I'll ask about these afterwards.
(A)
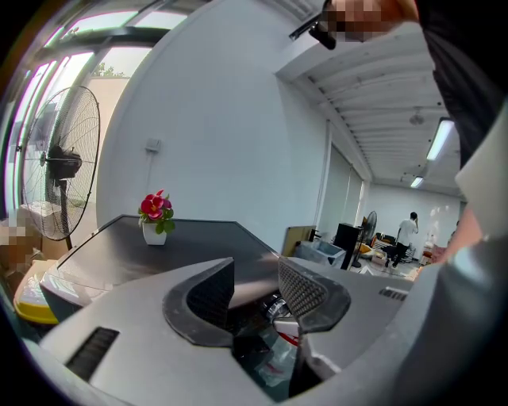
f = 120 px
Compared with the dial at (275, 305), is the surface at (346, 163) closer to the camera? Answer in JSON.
{"estimate": false}
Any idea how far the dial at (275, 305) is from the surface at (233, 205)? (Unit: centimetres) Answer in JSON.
{"estimate_cm": 81.4}
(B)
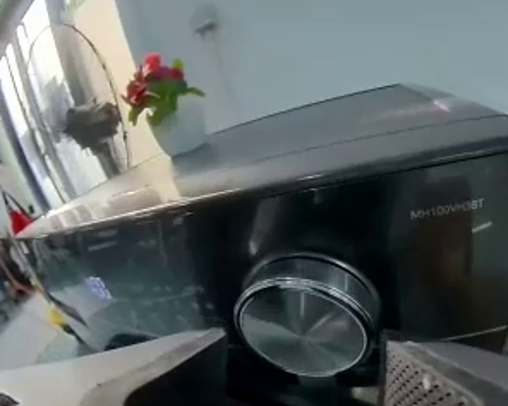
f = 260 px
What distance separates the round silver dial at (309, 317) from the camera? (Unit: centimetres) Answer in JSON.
{"estimate_cm": 9.7}
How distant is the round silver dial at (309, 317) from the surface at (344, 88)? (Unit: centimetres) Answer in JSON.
{"estimate_cm": 79.6}
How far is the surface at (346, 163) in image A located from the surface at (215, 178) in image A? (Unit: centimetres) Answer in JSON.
{"estimate_cm": 309.9}
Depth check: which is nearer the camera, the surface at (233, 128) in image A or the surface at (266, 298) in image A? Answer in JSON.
{"estimate": "surface at (266, 298) in image A"}
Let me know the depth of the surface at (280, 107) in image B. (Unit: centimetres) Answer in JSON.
{"estimate_cm": 84.6}
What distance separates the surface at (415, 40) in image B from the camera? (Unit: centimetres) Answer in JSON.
{"estimate_cm": 58.0}
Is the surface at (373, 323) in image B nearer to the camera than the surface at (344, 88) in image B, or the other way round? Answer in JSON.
{"estimate": "surface at (373, 323) in image B"}
